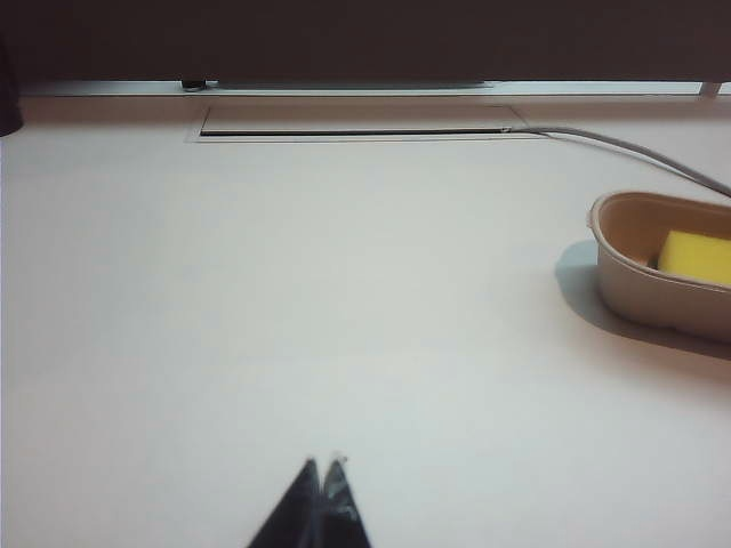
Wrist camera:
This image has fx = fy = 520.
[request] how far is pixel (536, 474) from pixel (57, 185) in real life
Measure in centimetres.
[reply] 43.1
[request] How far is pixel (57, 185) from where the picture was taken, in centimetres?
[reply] 44.1
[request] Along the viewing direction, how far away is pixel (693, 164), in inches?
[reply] 20.5
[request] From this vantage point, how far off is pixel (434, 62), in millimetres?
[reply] 629
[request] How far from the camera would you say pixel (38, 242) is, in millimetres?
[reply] 371
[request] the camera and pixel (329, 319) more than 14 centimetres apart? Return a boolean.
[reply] True
